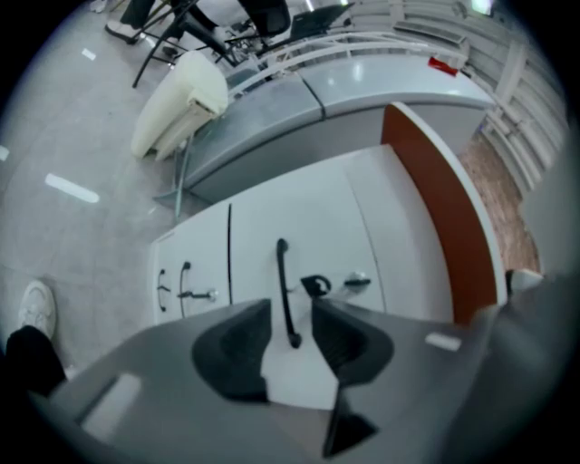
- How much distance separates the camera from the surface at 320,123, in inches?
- Around 13.8in.
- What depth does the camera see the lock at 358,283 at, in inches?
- Around 4.6in.
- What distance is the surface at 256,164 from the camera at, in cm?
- Around 48.0cm.
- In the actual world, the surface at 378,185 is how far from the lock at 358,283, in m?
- Around 0.112m.
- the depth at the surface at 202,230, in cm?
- Around 22.5cm.
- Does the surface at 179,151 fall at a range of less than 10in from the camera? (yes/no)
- No.
